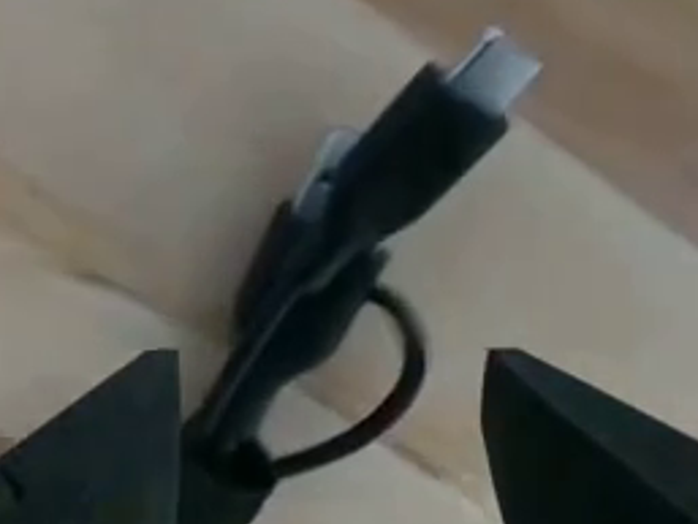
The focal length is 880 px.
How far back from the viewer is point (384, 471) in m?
0.165

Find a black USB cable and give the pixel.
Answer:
(359, 232)

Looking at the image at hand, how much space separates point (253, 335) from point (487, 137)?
47 mm

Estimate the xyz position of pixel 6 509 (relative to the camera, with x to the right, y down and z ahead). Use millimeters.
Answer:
(-26, 19, 64)

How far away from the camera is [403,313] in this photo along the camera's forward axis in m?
0.143

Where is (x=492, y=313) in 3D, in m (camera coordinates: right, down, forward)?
(0.023, 0.008, 0.147)

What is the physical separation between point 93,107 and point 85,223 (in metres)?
0.020

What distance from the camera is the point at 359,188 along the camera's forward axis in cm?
12.2

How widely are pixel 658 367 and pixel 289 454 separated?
6.4 centimetres

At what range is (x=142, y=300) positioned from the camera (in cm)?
14.5

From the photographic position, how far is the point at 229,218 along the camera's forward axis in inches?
5.39

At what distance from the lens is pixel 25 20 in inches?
4.70

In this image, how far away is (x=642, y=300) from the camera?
0.480 ft

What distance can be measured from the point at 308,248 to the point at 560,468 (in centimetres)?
5.4

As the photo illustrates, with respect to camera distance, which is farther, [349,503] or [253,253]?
[349,503]

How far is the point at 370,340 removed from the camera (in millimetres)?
149

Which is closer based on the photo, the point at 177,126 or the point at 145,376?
the point at 145,376

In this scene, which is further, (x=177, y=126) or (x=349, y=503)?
(x=349, y=503)
